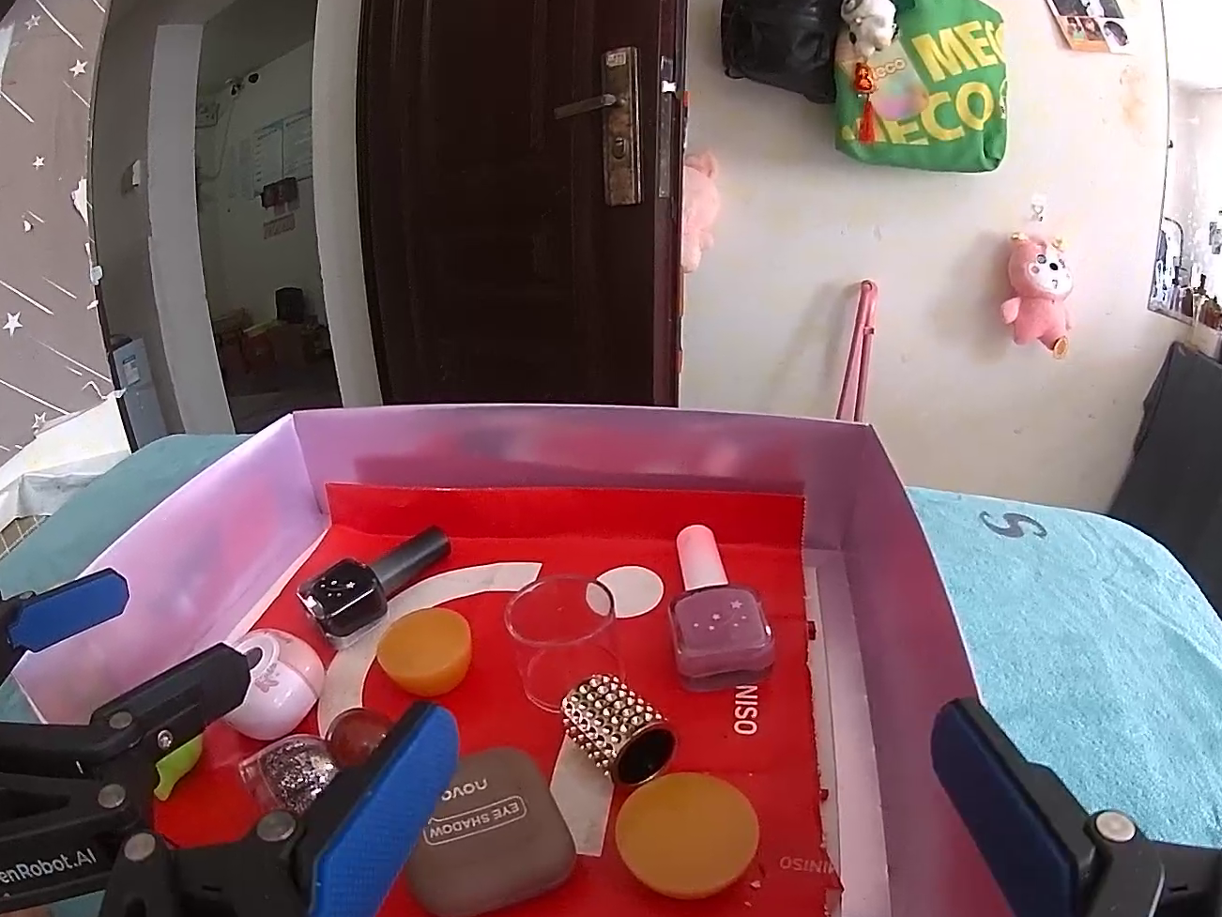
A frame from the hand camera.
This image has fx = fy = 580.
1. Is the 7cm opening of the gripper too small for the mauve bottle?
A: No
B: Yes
A
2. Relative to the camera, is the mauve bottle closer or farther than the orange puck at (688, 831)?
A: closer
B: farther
B
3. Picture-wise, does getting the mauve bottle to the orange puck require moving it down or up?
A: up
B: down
B
